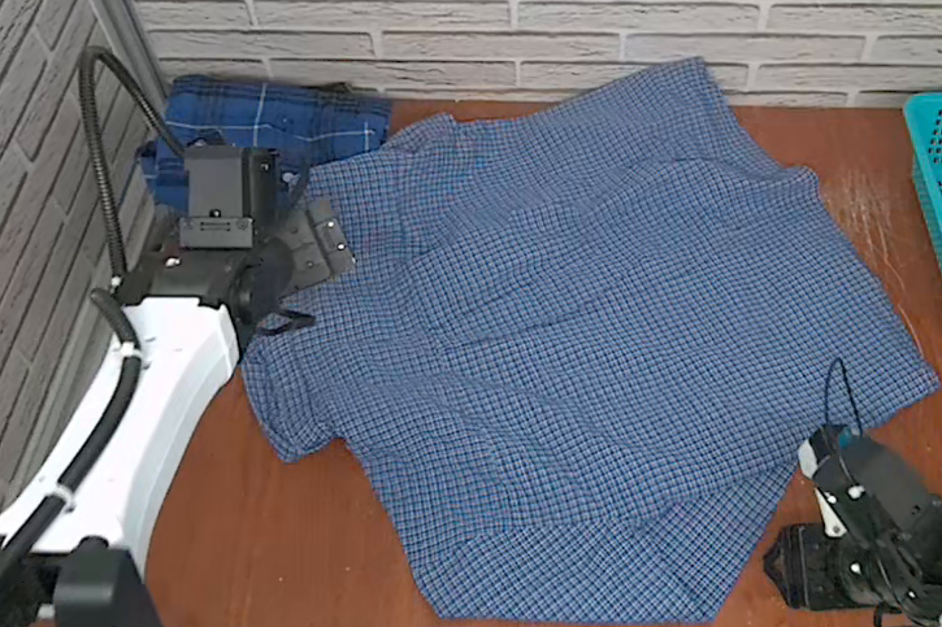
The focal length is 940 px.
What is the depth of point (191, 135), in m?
1.052
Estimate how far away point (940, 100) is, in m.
1.144
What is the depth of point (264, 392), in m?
0.970
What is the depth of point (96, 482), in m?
0.462
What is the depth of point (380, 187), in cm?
105.3
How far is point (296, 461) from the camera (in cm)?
92.3
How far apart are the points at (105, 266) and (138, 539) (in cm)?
76.9
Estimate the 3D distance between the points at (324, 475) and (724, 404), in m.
0.405
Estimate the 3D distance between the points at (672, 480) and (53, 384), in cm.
67.6
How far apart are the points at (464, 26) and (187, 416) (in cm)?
73.4
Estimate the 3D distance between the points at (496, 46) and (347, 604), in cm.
67.2
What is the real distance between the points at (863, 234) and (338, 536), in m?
0.681
